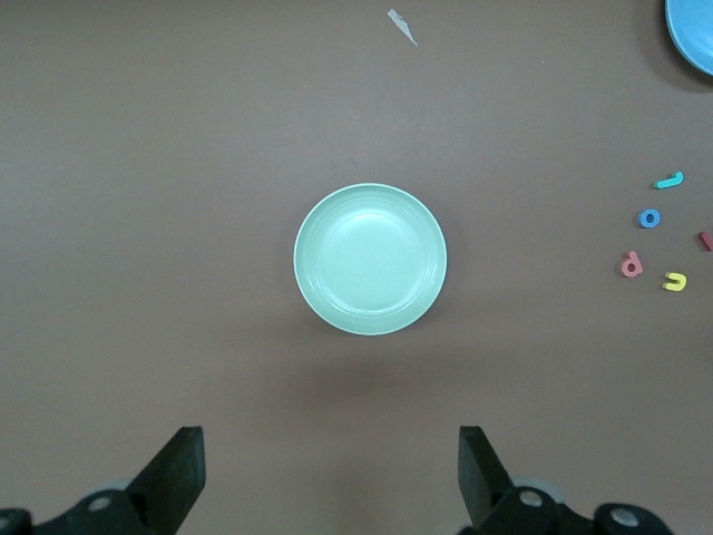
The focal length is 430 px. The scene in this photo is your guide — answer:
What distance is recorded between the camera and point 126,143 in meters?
0.57

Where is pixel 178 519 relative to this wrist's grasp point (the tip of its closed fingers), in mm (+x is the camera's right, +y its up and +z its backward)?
(-45, -13, 35)

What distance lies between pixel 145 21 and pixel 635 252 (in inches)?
27.82

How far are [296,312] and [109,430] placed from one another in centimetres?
33.2

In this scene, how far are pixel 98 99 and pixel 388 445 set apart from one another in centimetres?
61.3

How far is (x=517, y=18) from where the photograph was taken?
53.4cm

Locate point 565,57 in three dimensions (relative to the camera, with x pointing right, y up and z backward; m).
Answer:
(0.259, 0.271, -0.539)

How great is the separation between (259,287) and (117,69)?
336 millimetres

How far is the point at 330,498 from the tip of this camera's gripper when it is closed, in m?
0.54

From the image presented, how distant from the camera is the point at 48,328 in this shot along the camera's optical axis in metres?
0.61

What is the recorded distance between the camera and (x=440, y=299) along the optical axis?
588 millimetres

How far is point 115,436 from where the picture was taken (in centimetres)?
62.7

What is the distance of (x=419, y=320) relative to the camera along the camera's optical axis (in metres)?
0.59

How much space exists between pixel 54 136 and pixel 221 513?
0.58 meters

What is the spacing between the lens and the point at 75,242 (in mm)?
590

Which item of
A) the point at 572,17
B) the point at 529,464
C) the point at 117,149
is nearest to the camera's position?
the point at 572,17

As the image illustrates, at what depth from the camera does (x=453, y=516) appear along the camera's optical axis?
0.63 metres

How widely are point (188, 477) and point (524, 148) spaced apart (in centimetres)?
54.7

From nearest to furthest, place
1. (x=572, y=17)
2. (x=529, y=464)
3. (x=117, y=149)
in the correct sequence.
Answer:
1. (x=572, y=17)
2. (x=117, y=149)
3. (x=529, y=464)

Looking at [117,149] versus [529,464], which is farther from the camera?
[529,464]

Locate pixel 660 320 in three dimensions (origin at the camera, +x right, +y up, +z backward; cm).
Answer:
(40.9, -6.6, -58.3)

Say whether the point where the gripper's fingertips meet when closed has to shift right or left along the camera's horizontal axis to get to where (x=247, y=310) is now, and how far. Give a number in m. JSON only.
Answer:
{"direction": "left", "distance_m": 0.144}

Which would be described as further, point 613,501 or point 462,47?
point 613,501

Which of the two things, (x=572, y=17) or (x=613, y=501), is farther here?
(x=613, y=501)

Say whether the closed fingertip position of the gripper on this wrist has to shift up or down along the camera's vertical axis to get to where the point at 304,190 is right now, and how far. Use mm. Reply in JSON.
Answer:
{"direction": "up", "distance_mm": 171}

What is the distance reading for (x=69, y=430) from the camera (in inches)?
24.71

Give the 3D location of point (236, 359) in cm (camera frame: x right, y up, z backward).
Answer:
(-17.3, -12.2, -60.6)
